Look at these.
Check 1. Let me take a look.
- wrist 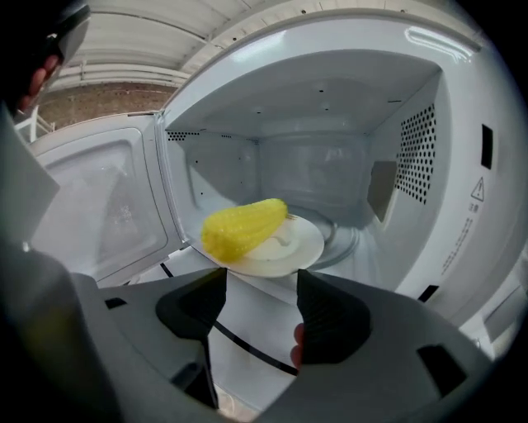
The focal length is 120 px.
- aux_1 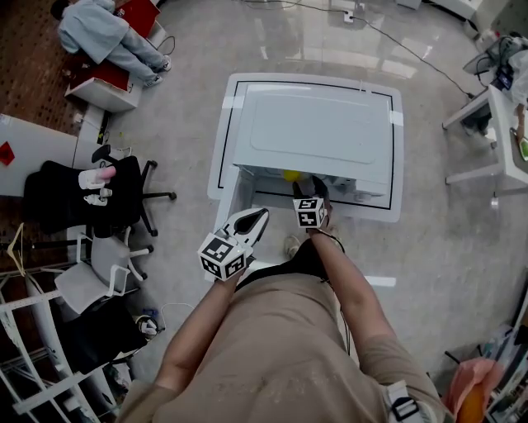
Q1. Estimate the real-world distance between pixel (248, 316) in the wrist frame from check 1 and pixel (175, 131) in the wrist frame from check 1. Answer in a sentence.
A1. Going straight from pixel (248, 316) in the wrist frame from check 1 to pixel (175, 131) in the wrist frame from check 1 covers 276 millimetres.

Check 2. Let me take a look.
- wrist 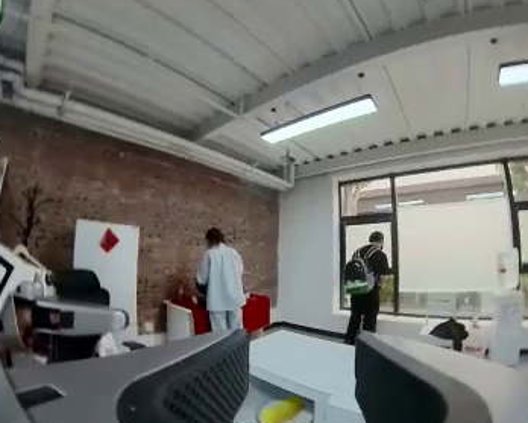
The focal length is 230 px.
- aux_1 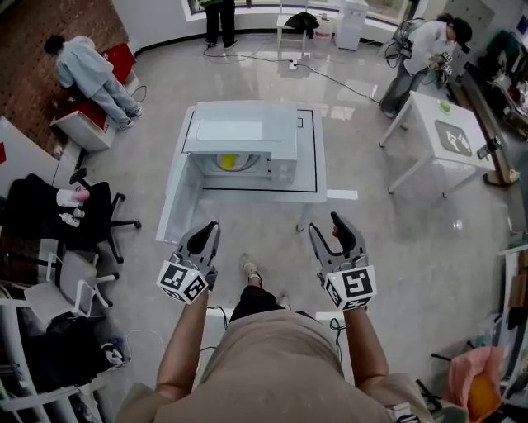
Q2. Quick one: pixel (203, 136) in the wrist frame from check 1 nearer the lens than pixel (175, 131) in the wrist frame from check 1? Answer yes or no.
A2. No.

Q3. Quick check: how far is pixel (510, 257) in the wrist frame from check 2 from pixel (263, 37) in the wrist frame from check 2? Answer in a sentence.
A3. The distance of pixel (510, 257) in the wrist frame from check 2 from pixel (263, 37) in the wrist frame from check 2 is about 3248 millimetres.

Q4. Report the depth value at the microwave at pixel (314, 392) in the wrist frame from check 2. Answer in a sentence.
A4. The depth of the microwave at pixel (314, 392) in the wrist frame from check 2 is 396 millimetres.

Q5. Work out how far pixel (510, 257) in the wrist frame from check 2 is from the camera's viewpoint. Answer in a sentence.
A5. By my estimate, pixel (510, 257) in the wrist frame from check 2 is 1573 millimetres from the camera.

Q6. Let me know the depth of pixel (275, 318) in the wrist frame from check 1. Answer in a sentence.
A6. The camera sees pixel (275, 318) in the wrist frame from check 1 at a depth of 112 millimetres.

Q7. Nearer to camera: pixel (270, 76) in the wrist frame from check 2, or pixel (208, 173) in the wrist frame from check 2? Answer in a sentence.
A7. Of pixel (270, 76) in the wrist frame from check 2 and pixel (208, 173) in the wrist frame from check 2, the camera is closer to pixel (270, 76) in the wrist frame from check 2.

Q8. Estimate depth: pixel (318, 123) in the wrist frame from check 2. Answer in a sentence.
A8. The estimated depth of pixel (318, 123) in the wrist frame from check 2 from the camera is 2087 millimetres.

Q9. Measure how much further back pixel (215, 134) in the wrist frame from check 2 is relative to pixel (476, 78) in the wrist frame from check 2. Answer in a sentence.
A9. The depth offset of pixel (215, 134) in the wrist frame from check 2 relative to pixel (476, 78) in the wrist frame from check 2 is 1381 millimetres.

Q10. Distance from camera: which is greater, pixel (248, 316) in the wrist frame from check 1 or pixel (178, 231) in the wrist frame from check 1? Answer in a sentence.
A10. Of pixel (248, 316) in the wrist frame from check 1 and pixel (178, 231) in the wrist frame from check 1, the camera is farther from pixel (178, 231) in the wrist frame from check 1.

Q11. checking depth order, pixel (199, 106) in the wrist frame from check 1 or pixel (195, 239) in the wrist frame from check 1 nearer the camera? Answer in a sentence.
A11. Of pixel (199, 106) in the wrist frame from check 1 and pixel (195, 239) in the wrist frame from check 1, nearest the camera position is pixel (199, 106) in the wrist frame from check 1.

